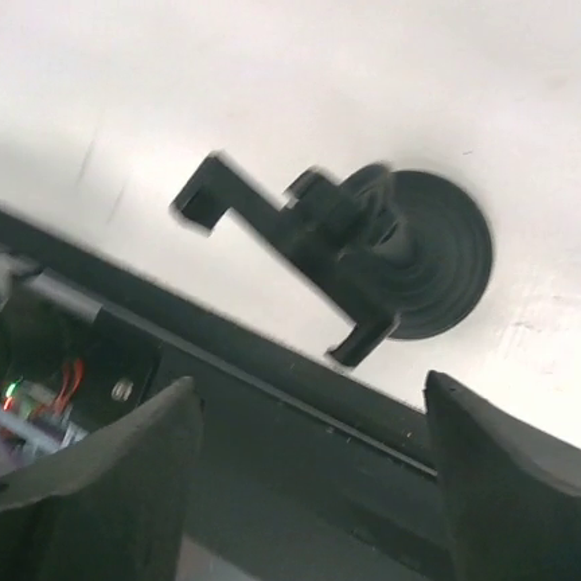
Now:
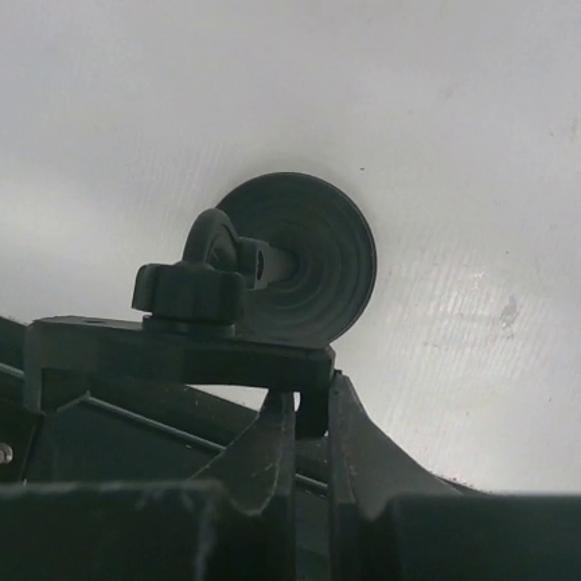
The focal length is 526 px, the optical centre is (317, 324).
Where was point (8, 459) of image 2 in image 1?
[126, 396]
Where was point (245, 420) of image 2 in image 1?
[335, 383]
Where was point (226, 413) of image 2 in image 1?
[321, 379]
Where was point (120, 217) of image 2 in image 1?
hidden
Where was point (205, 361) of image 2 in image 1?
moved
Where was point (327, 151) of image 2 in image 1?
[435, 135]
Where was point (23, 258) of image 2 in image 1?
[158, 223]
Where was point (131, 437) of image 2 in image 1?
[230, 389]
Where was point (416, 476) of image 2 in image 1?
on the gripper
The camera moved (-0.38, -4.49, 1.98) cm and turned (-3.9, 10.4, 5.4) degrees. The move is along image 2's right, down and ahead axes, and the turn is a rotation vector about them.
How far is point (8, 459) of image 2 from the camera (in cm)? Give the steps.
In image 1: (126, 396)
Lens distortion: small
Without the rotation = (126, 396) rotated by (3.9, -10.4, -5.4) degrees = (18, 388)
Parallax in y = 388 − 459 = -71 px
Pixels from centre = 388 − 324 = 64 px
Depth = (focal length × move down − pixels from centre × move ahead) ÷ parallax = (526 × (-4.49) − 64 × 1.98) ÷ (-71) = (-2361.74 − 126.72) ÷ (-71) = -2488.46 ÷ (-71) = 35.0 cm
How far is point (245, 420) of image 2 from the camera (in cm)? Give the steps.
In image 1: (335, 383)
Lens distortion: small
Without the rotation = (335, 383) rotated by (3.9, -10.4, -5.4) degrees = (243, 350)
Parallax in y = 350 − 420 = -70 px
Pixels from centre = 350 − 324 = 26 px
Depth = (focal length × move down − pixels from centre × move ahead) ÷ parallax = (526 × (-4.49) − 26 × 1.98) ÷ (-70) = (-2361.74 − 51.48) ÷ (-70) = -2413.22 ÷ (-70) = 34.5 cm
